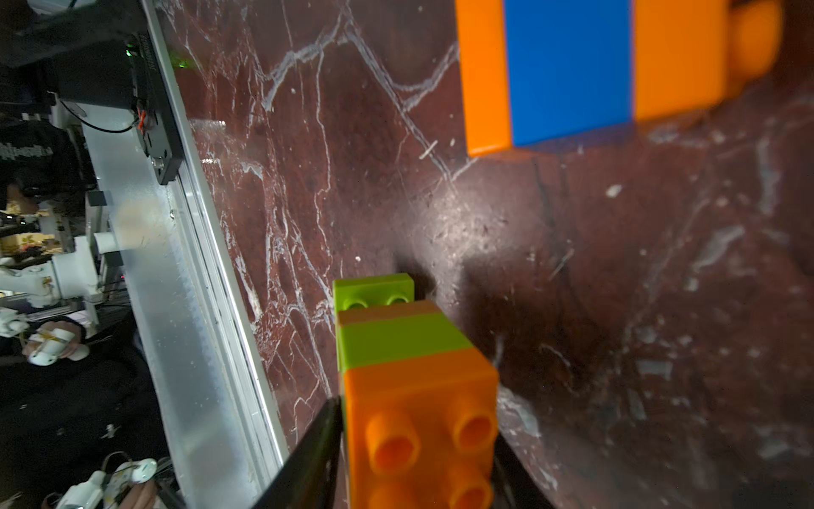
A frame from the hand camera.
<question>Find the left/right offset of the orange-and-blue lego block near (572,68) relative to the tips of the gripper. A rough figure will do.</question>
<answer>About 1 in right, I think.</answer>
